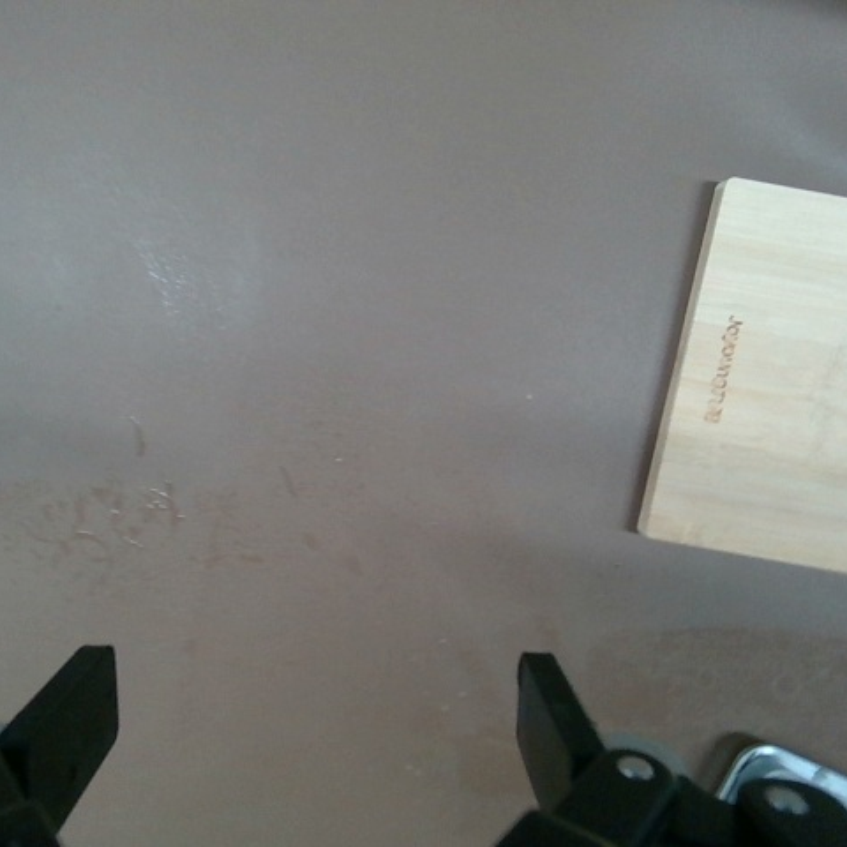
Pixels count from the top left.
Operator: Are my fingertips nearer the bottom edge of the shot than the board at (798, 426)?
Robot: yes
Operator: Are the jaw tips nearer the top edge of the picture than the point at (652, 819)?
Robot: yes
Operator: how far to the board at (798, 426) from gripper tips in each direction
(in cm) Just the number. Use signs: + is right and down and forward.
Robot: [30, -4, 29]
